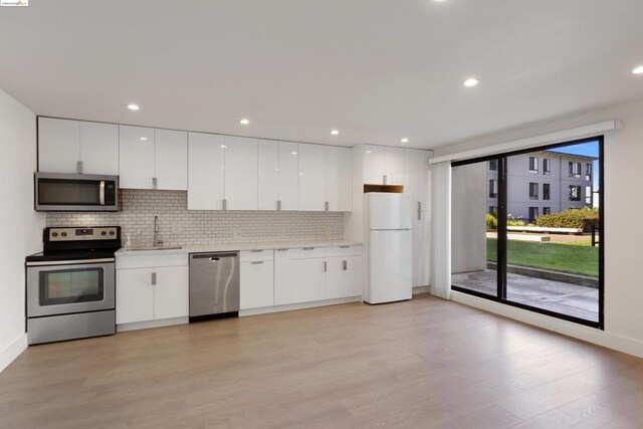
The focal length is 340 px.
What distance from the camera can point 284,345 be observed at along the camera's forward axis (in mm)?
3639

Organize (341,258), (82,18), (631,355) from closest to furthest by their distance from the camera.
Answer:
(82,18) → (631,355) → (341,258)

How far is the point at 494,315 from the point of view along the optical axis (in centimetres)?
467

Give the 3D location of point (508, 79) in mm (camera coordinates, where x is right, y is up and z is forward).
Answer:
(1545, 1110, 2834)

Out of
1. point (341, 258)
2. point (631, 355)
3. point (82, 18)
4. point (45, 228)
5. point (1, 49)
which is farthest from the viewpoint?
point (341, 258)

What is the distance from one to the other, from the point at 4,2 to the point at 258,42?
52.2 inches

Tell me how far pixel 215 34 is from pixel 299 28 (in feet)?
1.75

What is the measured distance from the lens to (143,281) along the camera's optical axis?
4.10 m

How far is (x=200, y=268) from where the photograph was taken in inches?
173

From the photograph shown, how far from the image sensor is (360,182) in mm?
5414

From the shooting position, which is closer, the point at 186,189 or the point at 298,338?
the point at 298,338

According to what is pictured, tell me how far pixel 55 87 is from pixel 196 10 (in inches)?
78.7

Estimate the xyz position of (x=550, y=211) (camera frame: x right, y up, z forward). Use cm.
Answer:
(307, 4, 462)

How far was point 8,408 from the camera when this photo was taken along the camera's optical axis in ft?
7.98

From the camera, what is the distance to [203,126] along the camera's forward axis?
4344mm

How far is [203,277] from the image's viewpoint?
4398 millimetres

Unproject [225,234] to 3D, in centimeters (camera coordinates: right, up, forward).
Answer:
(-143, -30, 513)

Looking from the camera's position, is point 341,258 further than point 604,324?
Yes

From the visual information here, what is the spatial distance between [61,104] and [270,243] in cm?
297

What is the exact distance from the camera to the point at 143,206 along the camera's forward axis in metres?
4.66

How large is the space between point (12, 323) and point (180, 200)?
2.21m

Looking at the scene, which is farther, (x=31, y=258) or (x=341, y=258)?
(x=341, y=258)

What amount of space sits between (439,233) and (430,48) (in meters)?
3.84
